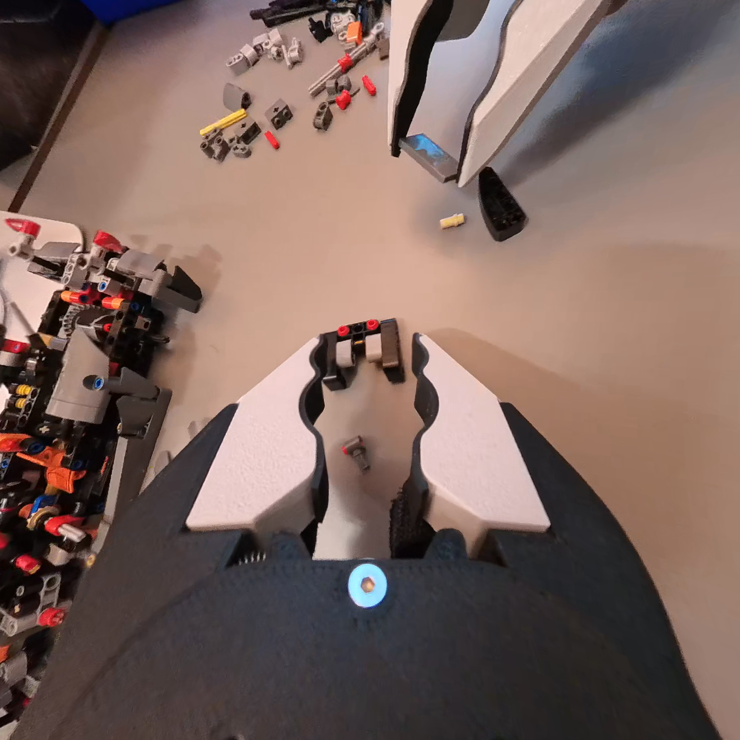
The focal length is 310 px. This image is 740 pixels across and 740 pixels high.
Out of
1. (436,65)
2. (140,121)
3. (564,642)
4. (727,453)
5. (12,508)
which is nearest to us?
(564,642)

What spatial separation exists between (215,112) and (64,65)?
0.23 meters

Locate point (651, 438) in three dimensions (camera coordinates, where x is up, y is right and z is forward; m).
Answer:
(-0.027, 0.113, 0.125)

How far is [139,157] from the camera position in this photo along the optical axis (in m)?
0.26

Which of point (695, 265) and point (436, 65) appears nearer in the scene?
point (695, 265)

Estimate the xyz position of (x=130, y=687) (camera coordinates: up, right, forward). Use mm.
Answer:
(-40, -31, 40)

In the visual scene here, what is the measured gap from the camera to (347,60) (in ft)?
0.69

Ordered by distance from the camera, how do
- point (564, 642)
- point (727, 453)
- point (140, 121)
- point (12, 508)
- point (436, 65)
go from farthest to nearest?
point (140, 121)
point (436, 65)
point (12, 508)
point (727, 453)
point (564, 642)

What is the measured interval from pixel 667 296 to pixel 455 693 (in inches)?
6.59

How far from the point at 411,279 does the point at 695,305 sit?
0.400ft

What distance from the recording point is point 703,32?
0.504 ft

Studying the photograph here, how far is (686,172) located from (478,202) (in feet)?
0.29

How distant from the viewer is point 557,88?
169 millimetres

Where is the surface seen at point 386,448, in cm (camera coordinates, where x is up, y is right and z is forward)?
(-3.8, 0.8, 15.3)

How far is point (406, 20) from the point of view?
0.383 ft

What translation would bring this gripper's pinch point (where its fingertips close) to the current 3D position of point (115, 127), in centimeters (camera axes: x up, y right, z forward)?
(20.3, -23.0, 12.9)

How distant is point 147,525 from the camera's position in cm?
6.1

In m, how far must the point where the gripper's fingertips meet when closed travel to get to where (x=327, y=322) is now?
0.04

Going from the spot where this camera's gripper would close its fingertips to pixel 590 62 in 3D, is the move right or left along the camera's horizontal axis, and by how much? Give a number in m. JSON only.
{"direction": "right", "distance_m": 0.118}

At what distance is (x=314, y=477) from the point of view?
0.07 metres

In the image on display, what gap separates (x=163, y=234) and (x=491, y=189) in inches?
8.96

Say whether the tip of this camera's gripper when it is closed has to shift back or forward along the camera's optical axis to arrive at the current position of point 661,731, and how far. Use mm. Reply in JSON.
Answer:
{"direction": "back", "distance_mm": 115}

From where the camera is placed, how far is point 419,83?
0.13m

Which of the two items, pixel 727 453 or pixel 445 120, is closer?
pixel 727 453

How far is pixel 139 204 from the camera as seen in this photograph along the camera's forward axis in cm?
24.7

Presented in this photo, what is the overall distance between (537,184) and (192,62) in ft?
1.03

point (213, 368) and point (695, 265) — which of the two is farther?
point (213, 368)
